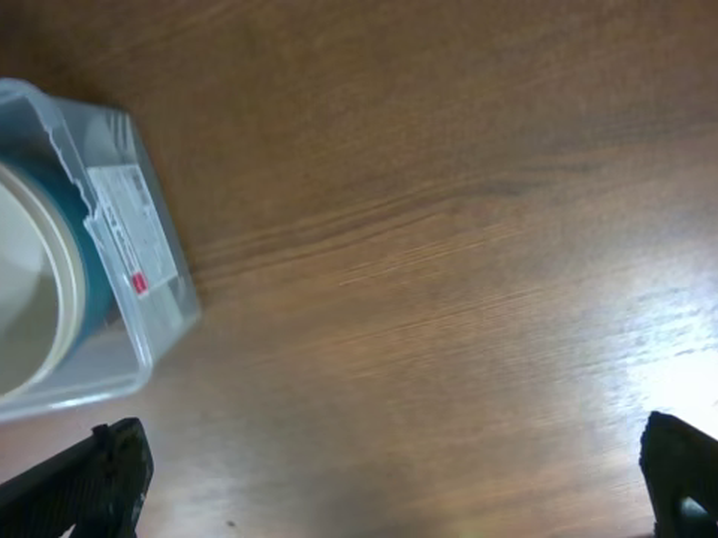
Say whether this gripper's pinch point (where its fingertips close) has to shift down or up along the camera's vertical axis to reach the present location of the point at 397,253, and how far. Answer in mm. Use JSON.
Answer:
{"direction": "up", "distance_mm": 46}

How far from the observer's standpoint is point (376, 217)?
1.155ft

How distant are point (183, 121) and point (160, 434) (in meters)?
0.267

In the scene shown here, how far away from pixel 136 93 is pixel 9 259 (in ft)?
0.526

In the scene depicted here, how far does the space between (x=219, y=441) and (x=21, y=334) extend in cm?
17.4

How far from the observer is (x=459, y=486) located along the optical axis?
1.316 ft

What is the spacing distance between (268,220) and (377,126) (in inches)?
4.17

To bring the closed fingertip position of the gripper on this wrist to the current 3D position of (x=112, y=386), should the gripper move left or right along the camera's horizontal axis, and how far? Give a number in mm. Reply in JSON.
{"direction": "left", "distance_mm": 157}

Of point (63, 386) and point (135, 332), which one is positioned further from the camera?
point (63, 386)

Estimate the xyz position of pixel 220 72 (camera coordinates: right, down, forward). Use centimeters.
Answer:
(-9.6, -13.7, 34.2)

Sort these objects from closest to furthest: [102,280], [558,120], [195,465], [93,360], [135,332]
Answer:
1. [135,332]
2. [558,120]
3. [102,280]
4. [93,360]
5. [195,465]

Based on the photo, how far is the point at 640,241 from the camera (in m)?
0.328

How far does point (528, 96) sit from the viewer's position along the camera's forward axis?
12.40 inches

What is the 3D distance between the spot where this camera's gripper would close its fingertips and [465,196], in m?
0.268

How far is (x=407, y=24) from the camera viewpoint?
31.6 cm

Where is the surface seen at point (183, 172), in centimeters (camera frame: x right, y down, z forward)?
(-13.0, -7.2, 36.6)

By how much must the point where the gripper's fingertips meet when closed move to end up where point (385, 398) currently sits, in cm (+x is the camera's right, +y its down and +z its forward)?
(1.7, 6.9, 29.5)

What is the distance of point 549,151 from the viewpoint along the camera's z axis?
0.322 meters

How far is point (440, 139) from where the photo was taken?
0.331 metres

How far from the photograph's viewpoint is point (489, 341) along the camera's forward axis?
363 millimetres

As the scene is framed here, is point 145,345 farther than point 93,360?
No

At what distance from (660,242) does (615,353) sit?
0.087 metres

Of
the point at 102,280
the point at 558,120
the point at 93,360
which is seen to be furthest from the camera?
the point at 93,360

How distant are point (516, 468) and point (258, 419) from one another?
218 mm

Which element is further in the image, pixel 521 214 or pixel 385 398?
pixel 385 398

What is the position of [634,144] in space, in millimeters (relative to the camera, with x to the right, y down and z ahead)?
(184, -83, 312)

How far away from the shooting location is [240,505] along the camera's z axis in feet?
1.447
